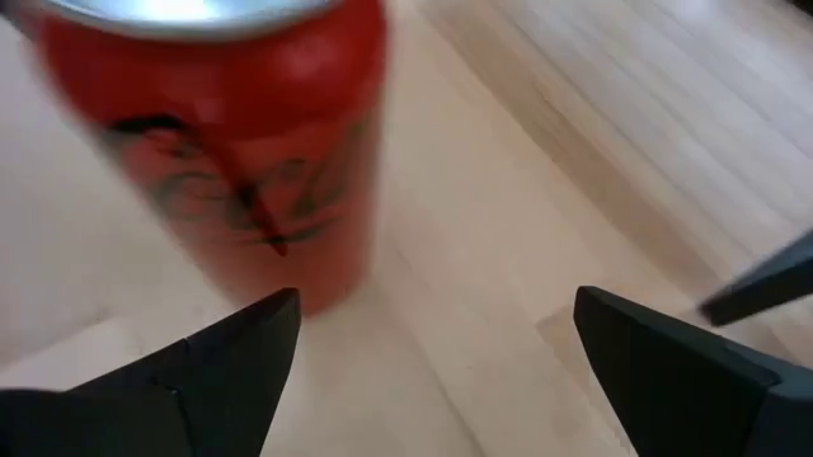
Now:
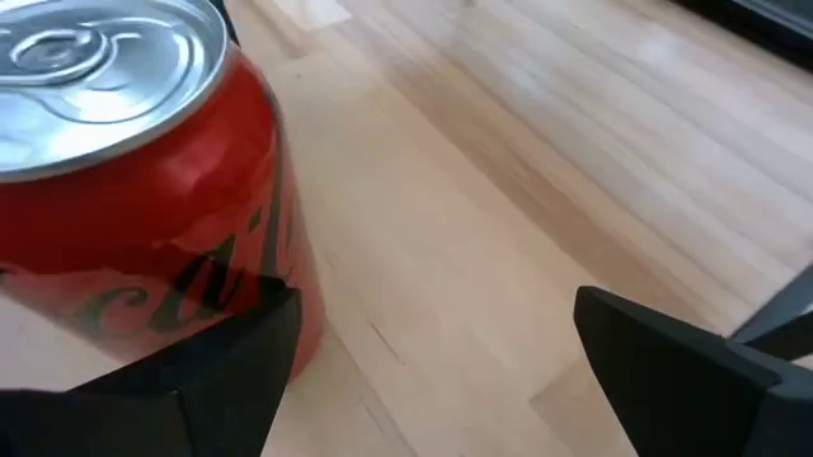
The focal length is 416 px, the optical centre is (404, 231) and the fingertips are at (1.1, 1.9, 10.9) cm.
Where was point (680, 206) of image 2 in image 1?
[701, 162]
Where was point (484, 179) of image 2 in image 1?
[512, 120]
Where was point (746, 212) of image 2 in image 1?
[764, 173]
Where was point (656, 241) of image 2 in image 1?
[673, 193]
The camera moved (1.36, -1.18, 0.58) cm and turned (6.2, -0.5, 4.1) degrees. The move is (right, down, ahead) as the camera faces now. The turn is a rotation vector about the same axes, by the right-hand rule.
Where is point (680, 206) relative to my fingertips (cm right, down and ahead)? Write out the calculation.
Match in image 1: (701, 162)
Lens distortion: small
With the camera's turn undone = (701, 162) rotated by (-6.2, 0.5, -4.1) degrees = (698, 186)
Parallax in y = 186 - 206 = -20 px
Pixels from centre = 186 - 231 = -45 px
Depth = (focal length * move down - pixels from centre * move ahead) / parallax = (416 * (-1.18) - (-45) * 0.58) / (-20) = (-490.88 - (-26.1)) / (-20) = -464.78 / (-20) = 23.2 cm
Right of the camera ~ 15.6 cm
Down from the camera ~ -1.4 cm
From the fingertips = (right, down, depth) - fingertips = (15.6, -1.4, 23.2) - (1.1, 1.9, 10.9) = (14.5, -3.3, 12.3) cm
Between the fingers? no
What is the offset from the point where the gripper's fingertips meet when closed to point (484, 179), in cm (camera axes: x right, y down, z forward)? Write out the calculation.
Match in image 1: (512, 120)
Lens distortion: small
With the camera's turn undone = (512, 120) rotated by (-6.2, 0.5, -4.1) degrees = (507, 159)
Parallax in x = 507 - 484 = 23 px
Pixels from centre = 507 - 404 = 103 px
Depth = (focal length * move right - pixels from centre * move ahead) / parallax = (416 * 1.36 - 103 * 0.58) / 23 = (565.76 - 59.74) / 23 = 506.02 / 23 = 22.0 cm
Right of the camera = (x - centre x) * depth / focal length = (484 - 404) * 22.0 / 416 = 4.2 cm
Down from the camera = (y - centre y) * depth / focal length = (179 - 231) * 22.0 / 416 = -2.8 cm
From the fingertips = (right, down, depth) - fingertips = (4.2, -2.8, 22.0) - (1.1, 1.9, 10.9) = (3.1, -4.7, 11.1) cm
Between the fingers? no
